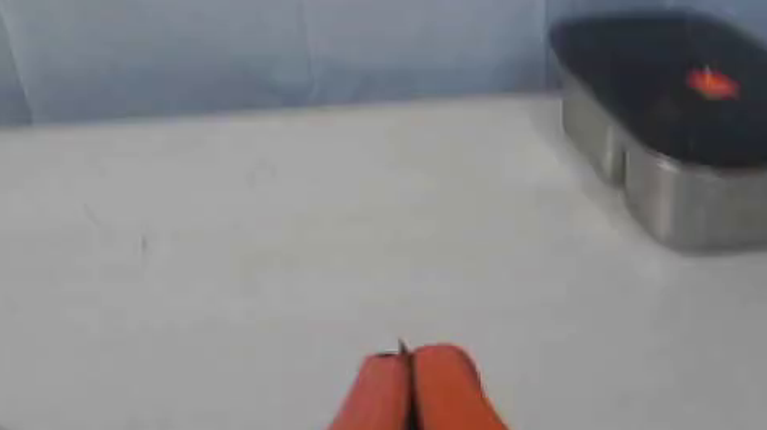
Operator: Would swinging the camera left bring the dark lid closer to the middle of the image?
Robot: no
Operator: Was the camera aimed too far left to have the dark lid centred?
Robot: yes
